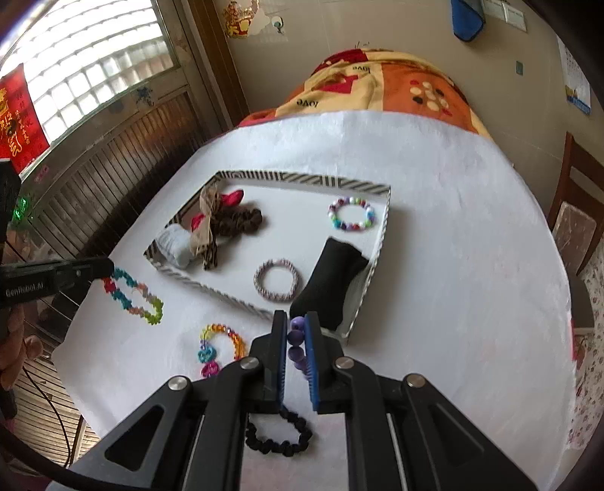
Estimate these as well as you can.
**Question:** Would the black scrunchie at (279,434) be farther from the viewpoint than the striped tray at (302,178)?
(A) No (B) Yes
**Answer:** (A) No

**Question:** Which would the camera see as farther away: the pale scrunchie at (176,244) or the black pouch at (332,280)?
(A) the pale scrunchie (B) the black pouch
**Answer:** (A) the pale scrunchie

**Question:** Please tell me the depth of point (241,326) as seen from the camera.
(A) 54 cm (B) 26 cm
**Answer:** (B) 26 cm

